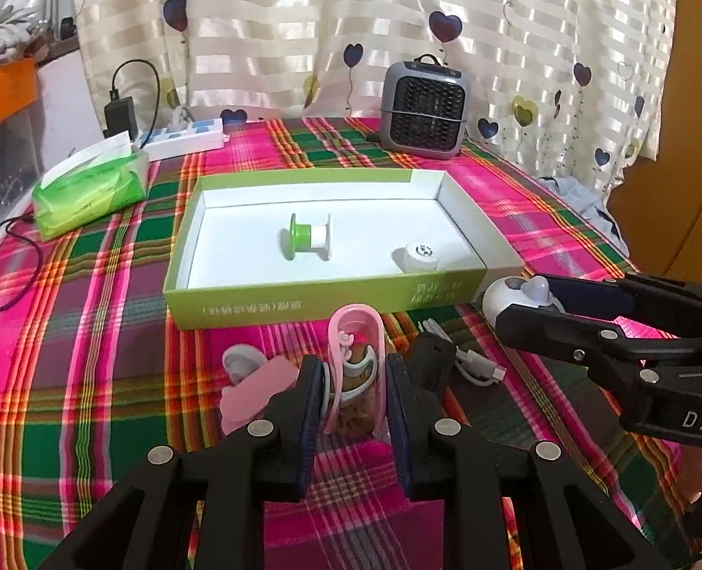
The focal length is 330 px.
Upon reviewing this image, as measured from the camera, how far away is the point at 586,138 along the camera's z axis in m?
0.672

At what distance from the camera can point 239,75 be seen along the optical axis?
1.383 ft

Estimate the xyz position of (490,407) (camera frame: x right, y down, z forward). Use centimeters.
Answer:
(8.1, 7.2, 17.2)

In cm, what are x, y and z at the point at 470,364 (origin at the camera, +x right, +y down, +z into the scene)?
(7.0, 4.7, 18.2)

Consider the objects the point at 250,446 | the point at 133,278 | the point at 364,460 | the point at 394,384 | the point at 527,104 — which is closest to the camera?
the point at 250,446

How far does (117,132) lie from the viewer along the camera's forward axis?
0.339 m

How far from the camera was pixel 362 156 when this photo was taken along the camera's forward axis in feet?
1.334

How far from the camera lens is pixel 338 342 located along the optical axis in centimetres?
11.9

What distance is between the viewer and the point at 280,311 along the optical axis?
193 mm

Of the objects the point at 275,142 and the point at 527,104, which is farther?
the point at 527,104

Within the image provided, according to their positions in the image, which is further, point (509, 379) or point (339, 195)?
point (339, 195)

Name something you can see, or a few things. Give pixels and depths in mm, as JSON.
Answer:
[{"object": "green-and-white box", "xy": [298, 299], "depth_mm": 189}, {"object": "plaid desk", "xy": [82, 345], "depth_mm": 168}, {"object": "green-and-white spool", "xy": [307, 237], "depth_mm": 236}, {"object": "white cap", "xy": [419, 256], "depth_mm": 234}]

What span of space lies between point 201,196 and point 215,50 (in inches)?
11.68

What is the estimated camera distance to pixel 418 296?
0.211 meters

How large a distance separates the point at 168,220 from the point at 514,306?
288 mm

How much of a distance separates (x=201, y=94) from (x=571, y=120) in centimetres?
88.9

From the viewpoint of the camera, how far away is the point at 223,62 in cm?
39.4

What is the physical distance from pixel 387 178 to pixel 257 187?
0.123m
